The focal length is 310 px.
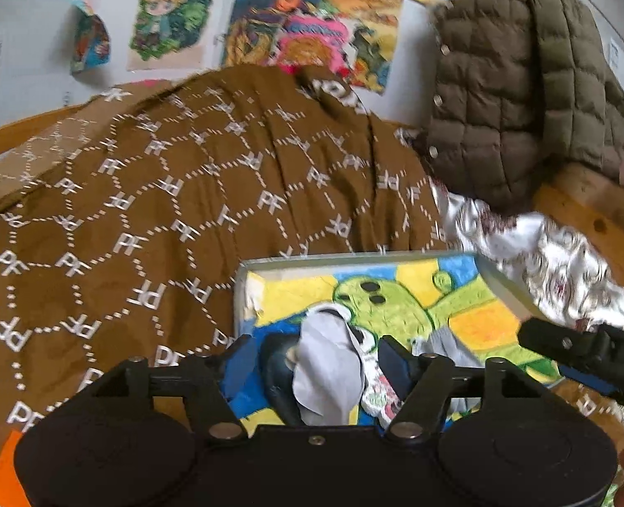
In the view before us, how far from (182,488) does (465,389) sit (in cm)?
8.3

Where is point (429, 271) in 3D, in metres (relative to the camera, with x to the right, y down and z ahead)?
(0.167, 0.024, 0.416)

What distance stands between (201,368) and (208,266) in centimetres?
27.2

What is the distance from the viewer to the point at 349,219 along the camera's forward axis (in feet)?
1.413

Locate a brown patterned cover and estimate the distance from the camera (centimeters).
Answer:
[156,197], 34.8 centimeters

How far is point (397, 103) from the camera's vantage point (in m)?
0.916

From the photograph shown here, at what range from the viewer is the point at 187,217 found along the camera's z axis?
0.356 meters

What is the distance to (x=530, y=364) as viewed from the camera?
26.3 centimetres

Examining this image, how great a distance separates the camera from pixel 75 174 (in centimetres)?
32.7

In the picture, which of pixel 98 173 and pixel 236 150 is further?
pixel 236 150

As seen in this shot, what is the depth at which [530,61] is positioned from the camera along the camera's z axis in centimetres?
44.4

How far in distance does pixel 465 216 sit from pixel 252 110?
0.452 m

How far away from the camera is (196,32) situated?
0.721 m

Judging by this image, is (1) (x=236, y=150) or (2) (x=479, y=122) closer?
(1) (x=236, y=150)

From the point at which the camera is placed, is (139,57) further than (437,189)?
Yes

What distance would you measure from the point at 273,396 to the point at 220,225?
0.754ft

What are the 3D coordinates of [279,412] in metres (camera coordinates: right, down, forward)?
(-0.025, 0.118, 0.207)

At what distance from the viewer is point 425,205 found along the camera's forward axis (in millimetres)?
451
